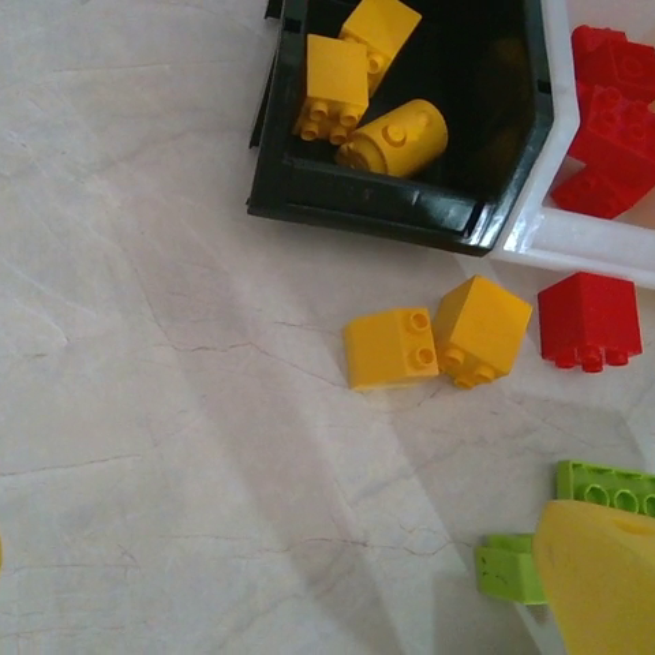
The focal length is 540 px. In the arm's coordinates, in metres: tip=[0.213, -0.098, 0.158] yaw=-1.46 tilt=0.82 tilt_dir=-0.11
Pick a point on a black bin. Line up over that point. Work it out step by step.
Black bin: pixel (474, 57)
Going straight down, the gripper lands at: (186, 523)
Offset right in the image ≈ 0.137 m
Offset up in the image ≈ 0.231 m
Image right, in the arm's axes = (cos(yaw), sin(yaw)) = (cos(-1.46), sin(-1.46)) = (0.111, -0.994)
Image up, in the arm's axes = (-sin(yaw), cos(yaw)) = (0.994, 0.111)
Move = offset right × image right + offset up × image up = 0.137 × (0.111, -0.994) + 0.231 × (0.994, 0.111) = (0.245, -0.111) m
Goal = tip + move = (0.213, -0.098) + (0.245, -0.111) = (0.458, -0.209) m
Distance to move = √(0.245² + (-0.111)²) = 0.269 m
Lined up already (within 0.02 m)? 0.269 ≥ 0.02, so no
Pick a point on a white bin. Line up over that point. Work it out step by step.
White bin: pixel (652, 246)
Going straight down, the gripper lands at: (186, 523)
Offset right in the image ≈ 0.222 m
Offset up in the image ≈ 0.128 m
Image right, in the arm's axes = (cos(yaw), sin(yaw)) = (cos(-1.46), sin(-1.46)) = (0.111, -0.994)
Image up, in the arm's axes = (-sin(yaw), cos(yaw)) = (0.994, 0.111)
Move = offset right × image right + offset up × image up = 0.222 × (0.111, -0.994) + 0.128 × (0.994, 0.111) = (0.152, -0.206) m
Goal = tip + move = (0.213, -0.098) + (0.152, -0.206) = (0.365, -0.304) m
Distance to move = √(0.152² + (-0.206)²) = 0.256 m
Lined up already (within 0.02 m)? 0.256 ≥ 0.02, so no
